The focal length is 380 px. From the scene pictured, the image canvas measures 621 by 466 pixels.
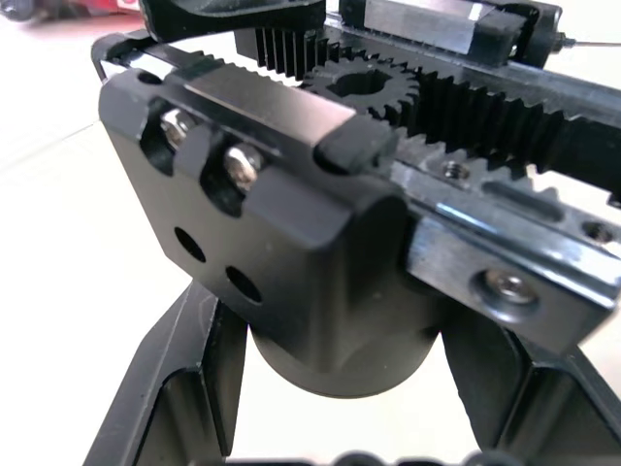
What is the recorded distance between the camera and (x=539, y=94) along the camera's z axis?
0.062m

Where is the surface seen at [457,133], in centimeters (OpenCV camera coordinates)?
(2.8, -1.8, 6.9)

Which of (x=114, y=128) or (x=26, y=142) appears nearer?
(x=114, y=128)

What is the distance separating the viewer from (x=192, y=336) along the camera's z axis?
0.210ft

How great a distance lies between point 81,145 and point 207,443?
8.62 inches

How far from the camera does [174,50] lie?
0.210 ft

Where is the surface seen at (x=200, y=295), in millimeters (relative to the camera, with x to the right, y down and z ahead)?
(-20, 12, 73)

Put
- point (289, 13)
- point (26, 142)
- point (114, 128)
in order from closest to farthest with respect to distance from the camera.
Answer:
point (114, 128), point (289, 13), point (26, 142)

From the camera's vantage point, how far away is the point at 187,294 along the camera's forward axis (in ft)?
0.240

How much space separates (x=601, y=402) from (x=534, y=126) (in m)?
0.044

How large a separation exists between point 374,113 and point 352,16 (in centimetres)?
3.3

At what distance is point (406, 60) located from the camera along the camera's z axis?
0.070 meters

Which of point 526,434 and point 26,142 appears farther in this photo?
point 26,142

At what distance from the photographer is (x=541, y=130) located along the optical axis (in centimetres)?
6.1

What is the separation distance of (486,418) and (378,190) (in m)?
0.058

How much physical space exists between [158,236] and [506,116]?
0.062 metres

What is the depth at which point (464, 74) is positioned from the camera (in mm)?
66

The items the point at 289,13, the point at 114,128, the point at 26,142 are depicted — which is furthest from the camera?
the point at 26,142

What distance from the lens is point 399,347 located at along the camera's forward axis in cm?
7.4

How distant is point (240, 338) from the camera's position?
7.7 centimetres

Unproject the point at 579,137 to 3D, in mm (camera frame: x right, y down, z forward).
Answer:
(44, -15, 59)

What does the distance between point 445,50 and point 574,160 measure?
1.25 inches

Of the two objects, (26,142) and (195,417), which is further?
(26,142)
